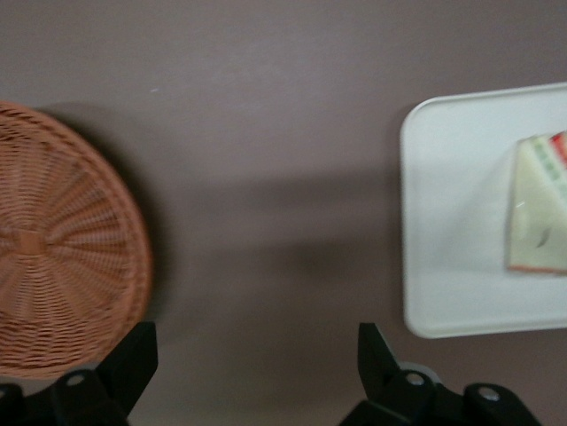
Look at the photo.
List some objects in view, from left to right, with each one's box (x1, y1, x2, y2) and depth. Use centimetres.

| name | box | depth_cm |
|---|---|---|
| round wicker basket | [0, 101, 151, 378] | 37.8 |
| white rectangular tray | [401, 83, 567, 338] | 34.7 |

